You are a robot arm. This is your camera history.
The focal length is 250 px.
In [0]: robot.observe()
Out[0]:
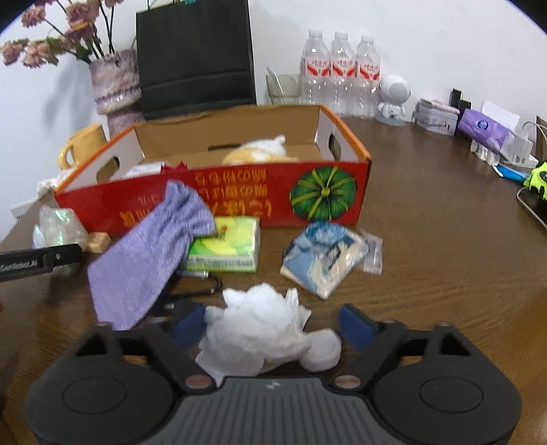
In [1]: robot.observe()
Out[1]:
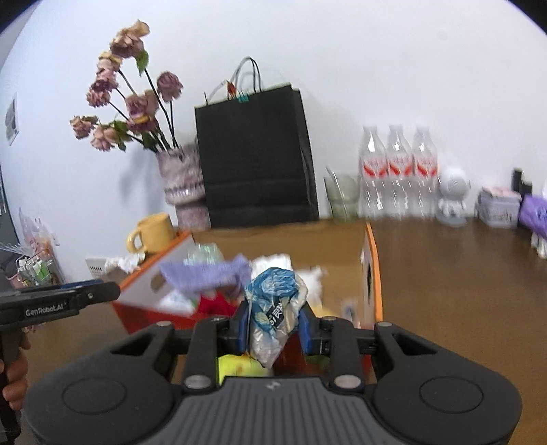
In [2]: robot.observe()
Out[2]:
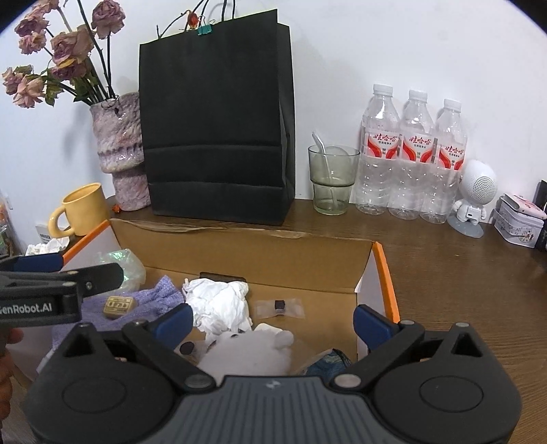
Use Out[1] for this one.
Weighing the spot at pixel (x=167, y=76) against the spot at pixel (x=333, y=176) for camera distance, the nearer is the spot at pixel (x=167, y=76).
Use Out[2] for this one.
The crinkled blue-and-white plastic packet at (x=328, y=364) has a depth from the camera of 17 cm.
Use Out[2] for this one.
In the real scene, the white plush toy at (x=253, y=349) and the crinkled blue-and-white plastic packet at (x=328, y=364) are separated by 6 cm, point to point.
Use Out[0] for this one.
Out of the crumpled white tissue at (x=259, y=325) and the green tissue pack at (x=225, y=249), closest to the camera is the crumpled white tissue.
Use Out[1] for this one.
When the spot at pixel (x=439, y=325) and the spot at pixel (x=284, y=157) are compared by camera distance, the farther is the spot at pixel (x=284, y=157).
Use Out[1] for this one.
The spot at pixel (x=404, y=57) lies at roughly 42 cm from the camera.
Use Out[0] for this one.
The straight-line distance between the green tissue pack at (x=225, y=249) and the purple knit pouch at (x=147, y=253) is 7 cm.
